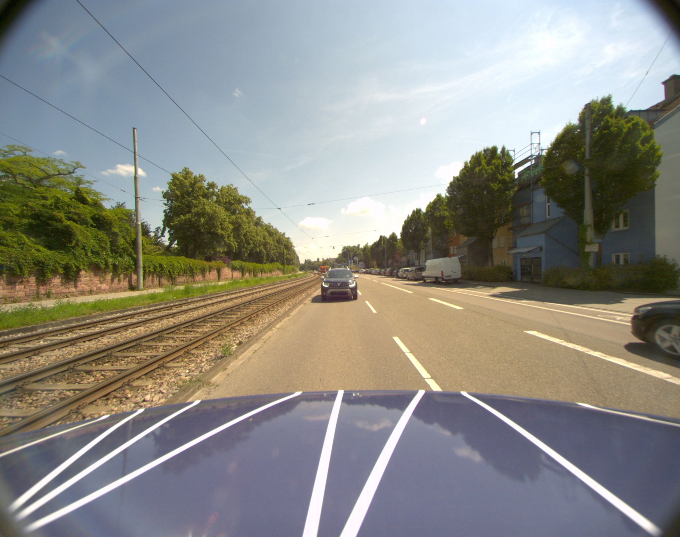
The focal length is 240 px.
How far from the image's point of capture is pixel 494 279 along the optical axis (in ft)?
71.8

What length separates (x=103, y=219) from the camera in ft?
49.0

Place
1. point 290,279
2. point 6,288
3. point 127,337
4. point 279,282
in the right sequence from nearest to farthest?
1. point 127,337
2. point 6,288
3. point 279,282
4. point 290,279

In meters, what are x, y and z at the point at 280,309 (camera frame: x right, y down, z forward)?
(-2.67, 1.69, 10.50)

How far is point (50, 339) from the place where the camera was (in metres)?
6.29

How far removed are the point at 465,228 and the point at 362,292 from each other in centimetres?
1459

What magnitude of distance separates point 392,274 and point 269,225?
3970cm

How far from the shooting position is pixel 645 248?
14011 mm

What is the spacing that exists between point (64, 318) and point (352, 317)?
30.4 feet

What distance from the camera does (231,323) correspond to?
813cm

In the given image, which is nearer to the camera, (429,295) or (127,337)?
(127,337)

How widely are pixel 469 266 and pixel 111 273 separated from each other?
3240 centimetres

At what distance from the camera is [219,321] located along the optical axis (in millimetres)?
8433

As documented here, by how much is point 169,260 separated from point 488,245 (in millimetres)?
30781

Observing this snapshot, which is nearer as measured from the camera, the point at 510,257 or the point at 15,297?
the point at 15,297

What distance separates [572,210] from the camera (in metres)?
15.3

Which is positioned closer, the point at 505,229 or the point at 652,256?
the point at 652,256

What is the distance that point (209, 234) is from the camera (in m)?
32.5

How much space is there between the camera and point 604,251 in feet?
53.1

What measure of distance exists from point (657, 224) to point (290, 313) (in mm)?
20897

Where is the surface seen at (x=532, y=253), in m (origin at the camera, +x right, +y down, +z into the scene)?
(15.35, -1.43, 19.17)

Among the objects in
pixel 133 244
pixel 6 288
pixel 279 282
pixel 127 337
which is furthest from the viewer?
pixel 279 282

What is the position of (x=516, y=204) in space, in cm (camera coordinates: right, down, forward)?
(1770, -672, 2417)
